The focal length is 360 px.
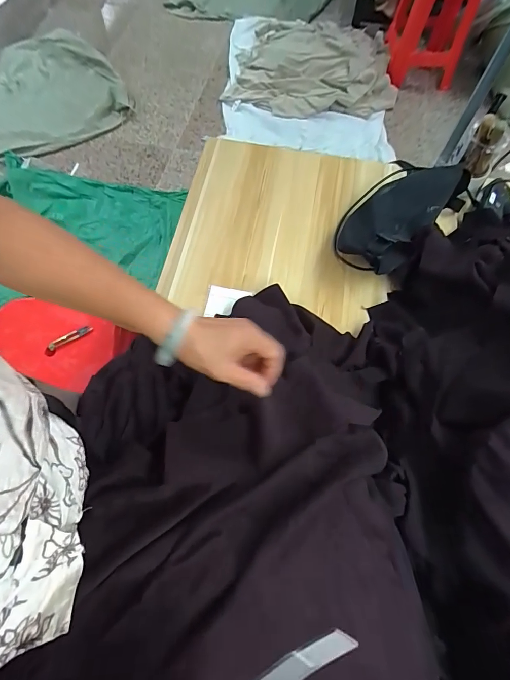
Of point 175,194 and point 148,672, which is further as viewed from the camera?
point 175,194

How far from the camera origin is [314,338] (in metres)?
0.592

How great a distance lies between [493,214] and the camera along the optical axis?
2.349ft

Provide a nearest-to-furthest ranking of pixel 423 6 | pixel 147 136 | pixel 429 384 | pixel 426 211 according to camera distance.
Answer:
pixel 429 384 < pixel 426 211 < pixel 147 136 < pixel 423 6

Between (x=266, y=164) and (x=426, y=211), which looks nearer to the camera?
(x=426, y=211)

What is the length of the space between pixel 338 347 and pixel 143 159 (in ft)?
5.166

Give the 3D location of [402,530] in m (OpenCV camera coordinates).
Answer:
(0.184, 0.238, 0.442)

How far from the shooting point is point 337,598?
336 millimetres

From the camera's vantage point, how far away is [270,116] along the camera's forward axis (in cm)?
192.3

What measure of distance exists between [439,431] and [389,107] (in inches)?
86.15

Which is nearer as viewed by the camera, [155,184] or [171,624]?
[171,624]

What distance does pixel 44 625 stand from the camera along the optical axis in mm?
341

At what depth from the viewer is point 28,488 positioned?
0.270 meters

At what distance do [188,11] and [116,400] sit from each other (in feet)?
8.242

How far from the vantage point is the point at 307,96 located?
6.682 feet

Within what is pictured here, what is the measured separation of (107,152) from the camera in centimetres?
175.5

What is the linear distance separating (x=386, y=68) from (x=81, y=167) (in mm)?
1784

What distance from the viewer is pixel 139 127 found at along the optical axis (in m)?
1.793

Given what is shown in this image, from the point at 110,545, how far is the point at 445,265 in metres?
0.599

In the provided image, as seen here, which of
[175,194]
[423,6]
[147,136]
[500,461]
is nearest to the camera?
[500,461]

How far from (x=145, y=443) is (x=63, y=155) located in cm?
180.2

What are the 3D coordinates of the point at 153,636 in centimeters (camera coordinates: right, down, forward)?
(-9.5, 28.1, 33.3)

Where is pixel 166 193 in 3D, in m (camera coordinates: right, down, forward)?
(-0.392, -0.644, 1.623)
